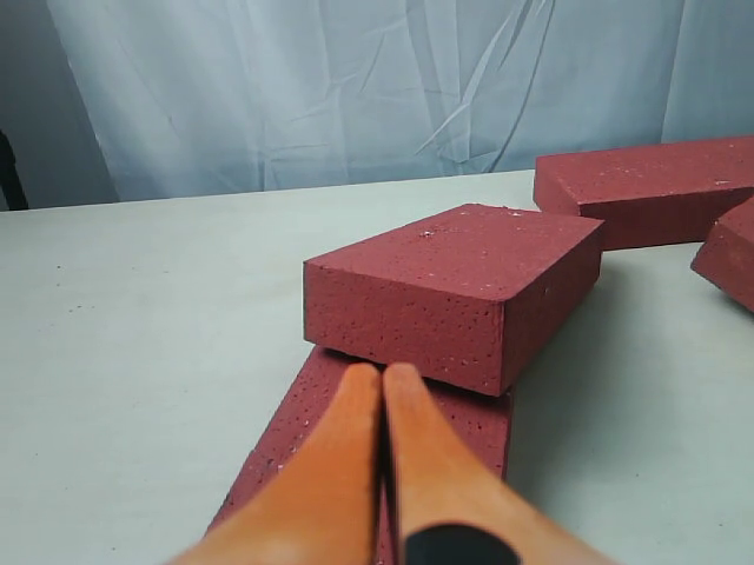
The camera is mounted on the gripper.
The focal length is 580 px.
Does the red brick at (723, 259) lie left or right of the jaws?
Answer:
Right
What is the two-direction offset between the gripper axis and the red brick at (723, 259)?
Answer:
Right 0.249 m, then down 0.079 m
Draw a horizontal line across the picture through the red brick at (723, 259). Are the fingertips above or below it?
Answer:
Below
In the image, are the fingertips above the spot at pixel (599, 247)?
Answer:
No
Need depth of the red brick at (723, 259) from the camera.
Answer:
Around 0.422 m
